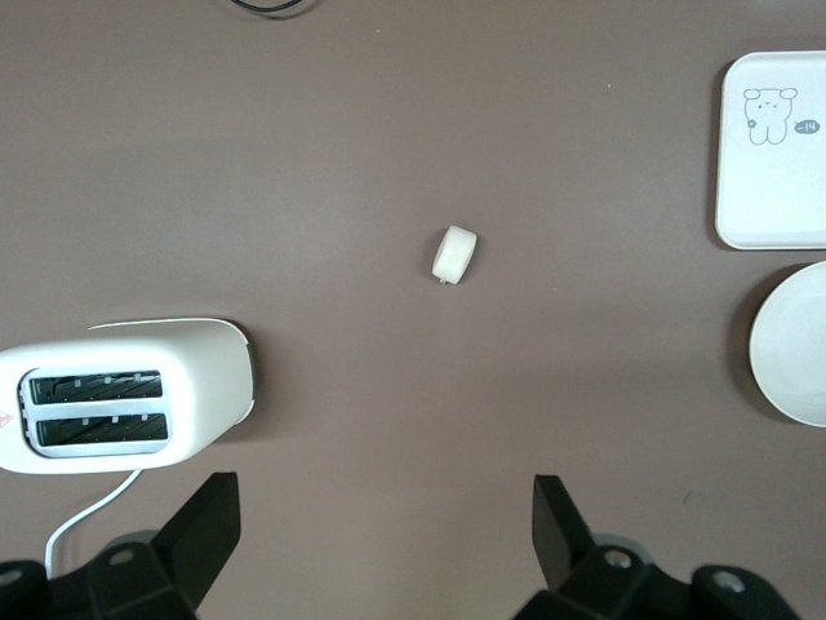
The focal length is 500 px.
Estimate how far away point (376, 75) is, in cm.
58.9
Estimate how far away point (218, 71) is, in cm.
59.4
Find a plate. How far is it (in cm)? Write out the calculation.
Location: (787, 349)
Opposite edges: (787, 278), (787, 415)
Size in pixels = 415 - 278 = 137 px
True size ~ 16.1 cm
Distance = focal length * true size / size in pixels = 500 * 16.1 / 137 = 58.8 cm
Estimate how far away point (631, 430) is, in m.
0.620
